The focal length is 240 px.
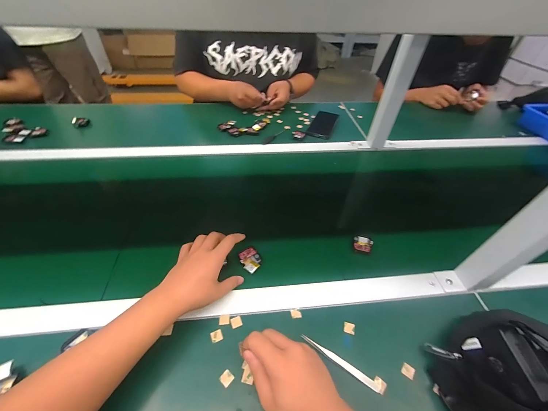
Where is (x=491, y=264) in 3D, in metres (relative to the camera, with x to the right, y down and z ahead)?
(0.344, 0.093, 0.385)

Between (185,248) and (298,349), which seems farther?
(185,248)

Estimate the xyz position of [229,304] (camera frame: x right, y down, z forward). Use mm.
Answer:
(-71, 159, 392)

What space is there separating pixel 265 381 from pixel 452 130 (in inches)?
47.55

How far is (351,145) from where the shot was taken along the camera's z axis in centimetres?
74.4

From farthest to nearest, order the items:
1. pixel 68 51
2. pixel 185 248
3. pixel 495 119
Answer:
pixel 68 51 → pixel 495 119 → pixel 185 248

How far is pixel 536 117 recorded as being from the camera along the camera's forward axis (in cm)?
83.2

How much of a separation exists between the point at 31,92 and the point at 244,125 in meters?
0.90

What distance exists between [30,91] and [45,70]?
18.37 inches

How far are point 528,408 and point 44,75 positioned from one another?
79.29 inches

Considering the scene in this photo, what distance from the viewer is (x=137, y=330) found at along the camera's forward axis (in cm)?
28.5

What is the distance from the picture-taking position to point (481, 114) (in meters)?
1.13

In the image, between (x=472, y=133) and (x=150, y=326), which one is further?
(x=472, y=133)

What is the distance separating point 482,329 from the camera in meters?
0.32

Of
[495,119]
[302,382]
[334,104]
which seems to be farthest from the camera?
[495,119]

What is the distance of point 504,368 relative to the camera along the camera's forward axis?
29.3 centimetres

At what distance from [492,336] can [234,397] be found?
340mm

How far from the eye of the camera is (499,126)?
109.4cm

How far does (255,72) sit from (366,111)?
0.45 m

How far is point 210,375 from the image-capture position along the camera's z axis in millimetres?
331

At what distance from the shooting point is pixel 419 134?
109.0 centimetres

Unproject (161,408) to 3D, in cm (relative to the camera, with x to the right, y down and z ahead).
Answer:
(-14.1, 25.5, 30.6)

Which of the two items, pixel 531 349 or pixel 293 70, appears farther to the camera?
pixel 293 70
